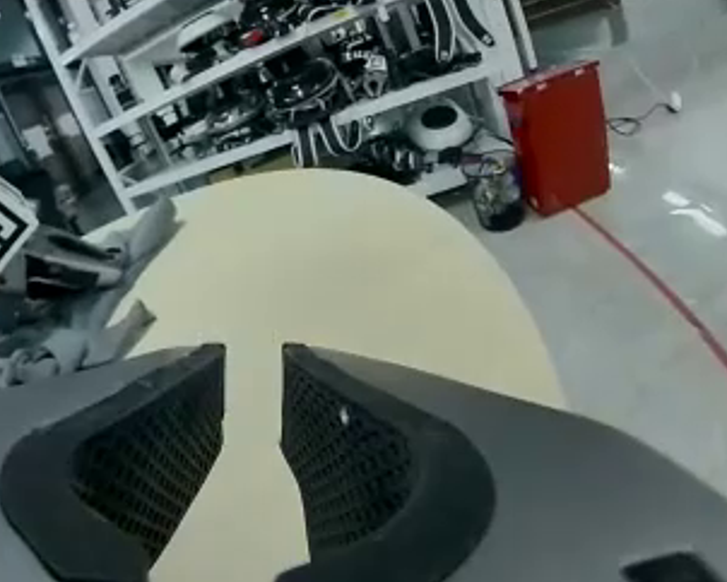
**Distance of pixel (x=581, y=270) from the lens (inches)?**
47.9 inches

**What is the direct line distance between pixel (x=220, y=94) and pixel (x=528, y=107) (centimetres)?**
135.5 centimetres

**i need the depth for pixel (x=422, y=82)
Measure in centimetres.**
133.8 centimetres

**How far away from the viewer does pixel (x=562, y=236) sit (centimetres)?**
135.9 centimetres

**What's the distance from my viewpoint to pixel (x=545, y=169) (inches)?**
52.0 inches

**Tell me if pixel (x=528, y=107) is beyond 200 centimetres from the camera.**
no

